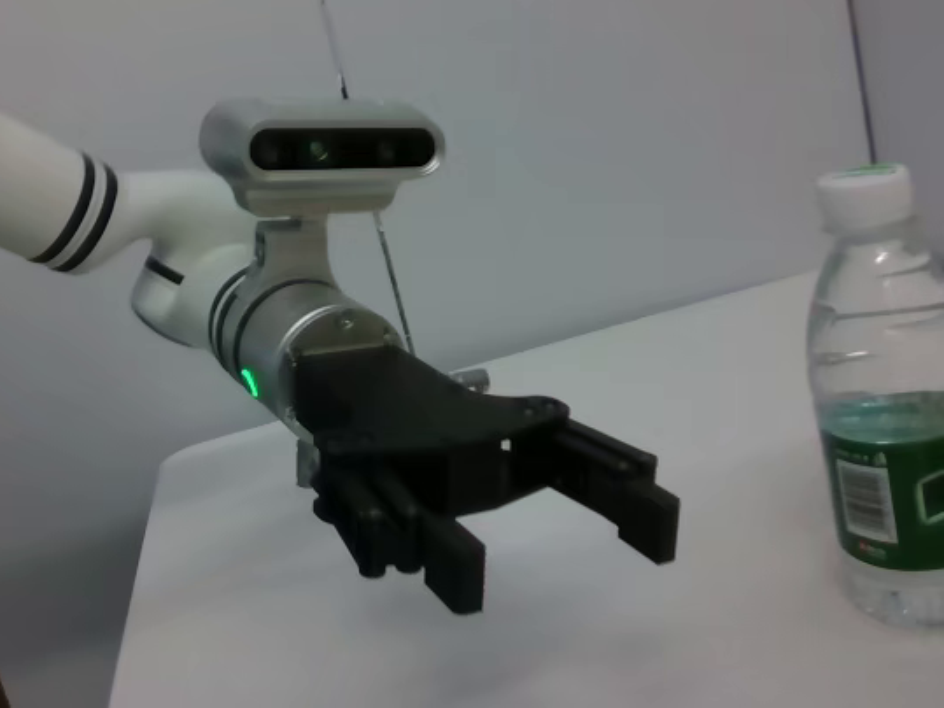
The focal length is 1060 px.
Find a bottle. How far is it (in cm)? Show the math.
Location: (876, 323)
Endpoints: (875, 165), (875, 615)
Apparent size = 615 - 165 = 450 px
Real size: about 17.8 cm
Depth = focal length * real size / apparent size = 1060 * 17.8 / 450 = 41.9 cm
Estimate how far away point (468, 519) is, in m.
0.60
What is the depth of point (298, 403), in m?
0.42
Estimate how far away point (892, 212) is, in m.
0.39
